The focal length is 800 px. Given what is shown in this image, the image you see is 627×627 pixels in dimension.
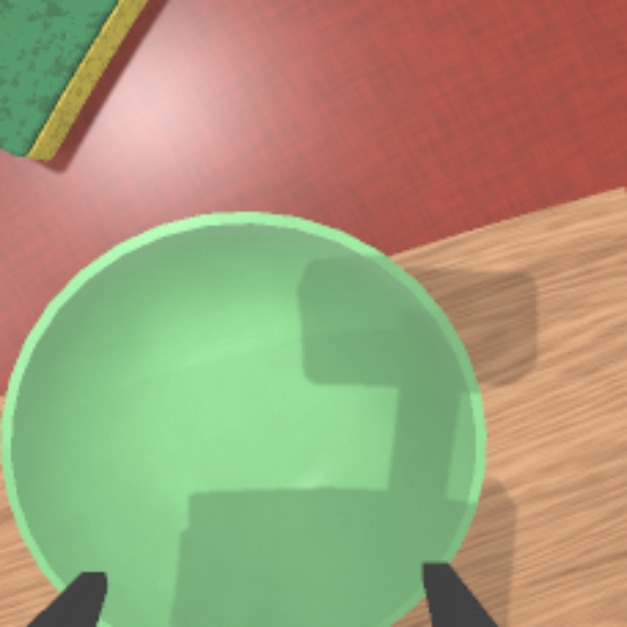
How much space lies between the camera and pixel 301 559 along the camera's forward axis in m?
0.254

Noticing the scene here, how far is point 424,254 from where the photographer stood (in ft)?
0.849

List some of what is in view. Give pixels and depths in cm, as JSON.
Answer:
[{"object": "bowl", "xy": [243, 441], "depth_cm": 25.9}]

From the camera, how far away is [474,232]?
0.259 metres

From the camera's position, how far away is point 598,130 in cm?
25.7

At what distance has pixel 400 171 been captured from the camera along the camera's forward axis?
0.836 ft

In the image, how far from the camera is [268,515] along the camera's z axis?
26.3 cm
